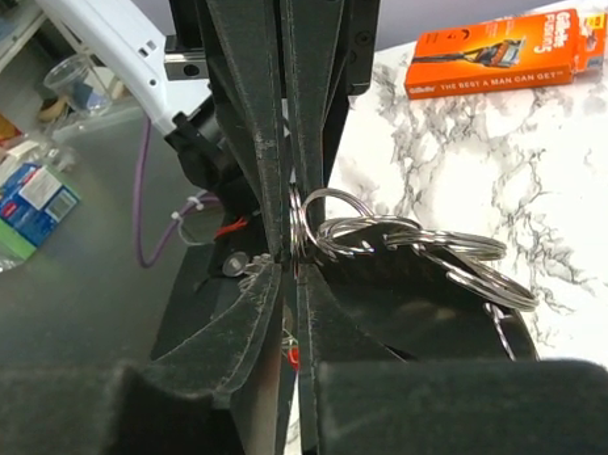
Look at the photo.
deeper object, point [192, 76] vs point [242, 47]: Point [192, 76]
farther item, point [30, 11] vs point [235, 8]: Point [30, 11]
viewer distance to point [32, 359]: 58.4 centimeters
